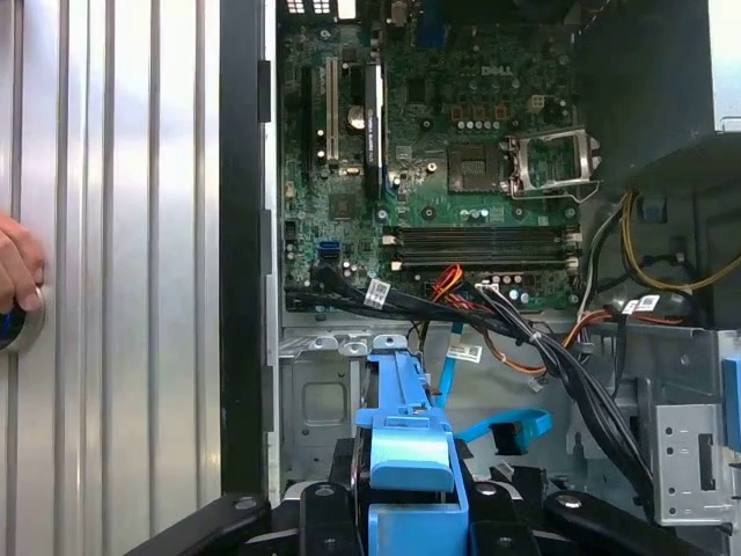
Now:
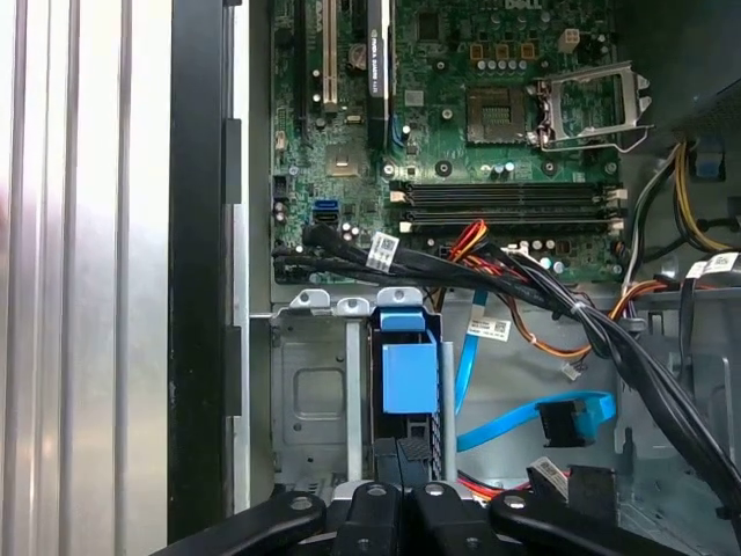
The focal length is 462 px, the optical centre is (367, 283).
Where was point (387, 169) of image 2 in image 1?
[381, 214]
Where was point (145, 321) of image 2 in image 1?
[173, 342]
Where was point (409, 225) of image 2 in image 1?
[399, 264]
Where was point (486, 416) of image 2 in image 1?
[465, 422]
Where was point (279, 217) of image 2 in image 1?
[290, 256]
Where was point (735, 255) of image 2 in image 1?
[657, 298]
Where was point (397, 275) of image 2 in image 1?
[389, 311]
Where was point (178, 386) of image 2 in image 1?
[228, 411]
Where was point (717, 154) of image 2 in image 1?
[660, 200]
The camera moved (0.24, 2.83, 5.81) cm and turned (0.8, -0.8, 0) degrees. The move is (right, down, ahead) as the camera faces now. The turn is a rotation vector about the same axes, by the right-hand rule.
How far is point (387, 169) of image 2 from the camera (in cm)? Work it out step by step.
In image 1: (381, 214)
Lens distortion: small
Without the rotation = (381, 214) rotated by (-0.8, 0.8, 0) degrees = (387, 221)
Parallax in y = 221 − 169 = 52 px
Pixels from centre = 221 − 283 = -62 px
Depth = (focal length × move down − pixels from centre × move ahead) ÷ parallax = (462 × 2.83 − (-62) × 5.81) ÷ 52 = (1307.46 − (-360.22)) ÷ 52 = 1667.68 ÷ 52 = 32.1 cm
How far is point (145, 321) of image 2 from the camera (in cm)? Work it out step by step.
In image 1: (173, 342)
Lens distortion: small
Without the rotation = (173, 342) rotated by (-0.8, 0.8, 0) degrees = (180, 348)
Parallax in x = 180 − 145 = 35 px
Pixels from centre = 180 − 367 = -187 px
Depth = (focal length × move right − pixels from centre × move ahead) ÷ parallax = (462 × 0.24 − (-187) × 5.81) ÷ 35 = (110.88 − (-1086.47)) ÷ 35 = 1197.35 ÷ 35 = 34.2 cm
